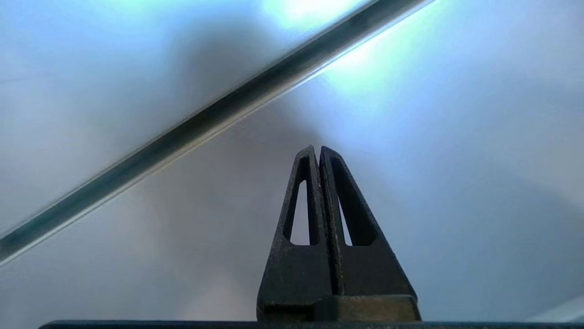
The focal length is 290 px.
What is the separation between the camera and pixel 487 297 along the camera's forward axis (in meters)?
0.270
